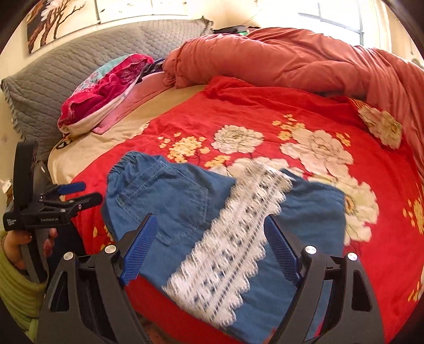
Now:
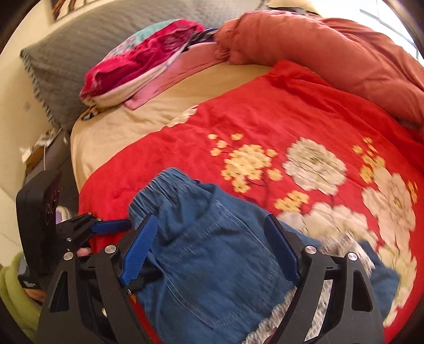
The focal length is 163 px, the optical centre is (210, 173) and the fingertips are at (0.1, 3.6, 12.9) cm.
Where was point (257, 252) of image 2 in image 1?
[191, 187]
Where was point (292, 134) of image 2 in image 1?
[218, 124]
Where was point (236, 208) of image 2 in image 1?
[174, 165]
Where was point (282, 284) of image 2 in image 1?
[212, 201]
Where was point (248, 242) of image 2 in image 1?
[183, 181]
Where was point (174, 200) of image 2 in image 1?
[134, 163]
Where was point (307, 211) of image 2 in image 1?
[229, 164]
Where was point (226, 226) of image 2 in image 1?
[167, 173]
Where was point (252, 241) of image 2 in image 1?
[186, 180]
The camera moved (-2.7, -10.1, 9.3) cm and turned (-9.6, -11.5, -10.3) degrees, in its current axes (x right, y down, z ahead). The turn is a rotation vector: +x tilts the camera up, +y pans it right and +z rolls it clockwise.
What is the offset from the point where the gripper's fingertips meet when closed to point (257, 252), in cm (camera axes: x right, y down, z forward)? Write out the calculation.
In image 1: (191, 187)
Lens distortion: too large to triangulate
Depth by eye ≈ 14.5 cm
Right of the camera ≈ 4.7 cm
Down from the camera ≈ 8.0 cm
Offset = (right, down, depth) − fingertips = (4.7, 8.0, 14.5) − (0.1, 3.6, 12.9) = (4.6, 4.4, 1.6) cm
Would the fingertips close on that exact spot? no
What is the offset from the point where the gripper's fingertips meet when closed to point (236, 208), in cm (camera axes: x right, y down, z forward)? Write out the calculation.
In image 1: (174, 165)
Lens distortion: small
With the camera's turn undone = (174, 165) rotated by (9.6, 11.5, 10.3) degrees = (211, 134)
Shift in y = 134 − 208 = -74 px
Pixels from centre = 134 − 173 = -39 px
Depth = (focal length × move down − pixels from centre × move ahead) ÷ shift = (163 × (-10.1) − (-39) × 9.3) ÷ (-74) = (-1646.3 − (-362.7)) ÷ (-74) = -1283.6 ÷ (-74) = 17.3 cm
Right of the camera = (x − centre x) × depth ÷ focal length = (236 − 210) × 17.3 ÷ 163 = 2.8 cm
Down from the camera = (y − centre y) × depth ÷ focal length = (208 − 173) × 17.3 ÷ 163 = 3.7 cm
Offset = (right, down, depth) − fingertips = (2.8, 3.7, 17.3) − (0.1, 3.6, 12.9) = (2.7, 0.1, 4.4) cm
Would the fingertips close on that exact spot? no
